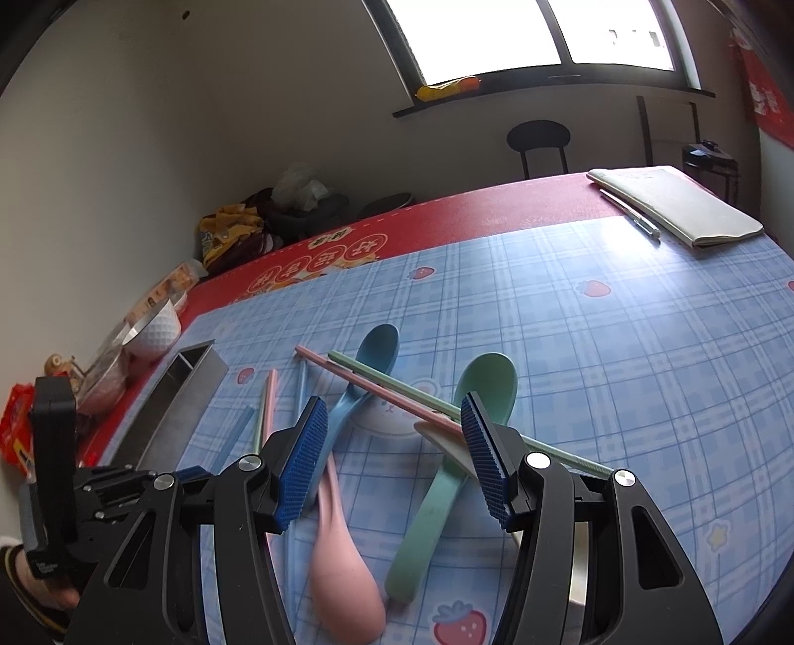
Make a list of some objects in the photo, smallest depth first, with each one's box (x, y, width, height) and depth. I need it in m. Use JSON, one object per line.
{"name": "green chopstick", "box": [328, 351, 284, 127], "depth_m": 0.112}
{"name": "pink chopstick", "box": [295, 345, 167, 93], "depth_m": 0.160}
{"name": "green spoon", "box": [385, 353, 133, 250], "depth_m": 0.169}
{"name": "gray cutlery tray", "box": [111, 340, 118, 132], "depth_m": 0.220}
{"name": "pink chopstick", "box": [261, 369, 16, 77], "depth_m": 0.226}
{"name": "blue spoon", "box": [303, 323, 96, 191], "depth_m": 0.230}
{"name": "blue chopstick", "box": [210, 406, 46, 68], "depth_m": 0.252}
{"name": "white bowl", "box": [123, 297, 58, 65], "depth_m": 0.445}
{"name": "black chair", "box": [507, 120, 64, 60], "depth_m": 0.871}

